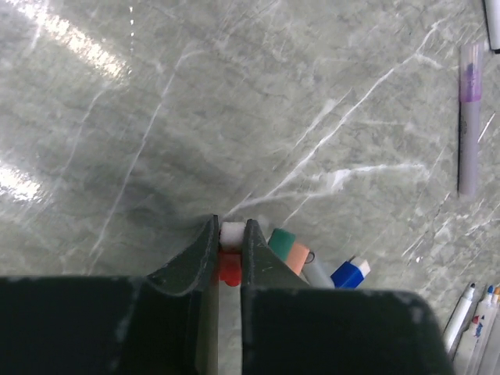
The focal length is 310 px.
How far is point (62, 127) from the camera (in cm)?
11.4
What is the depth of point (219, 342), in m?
0.173
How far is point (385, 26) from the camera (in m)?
0.175
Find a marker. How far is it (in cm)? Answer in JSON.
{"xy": [471, 52], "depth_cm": 21.1}
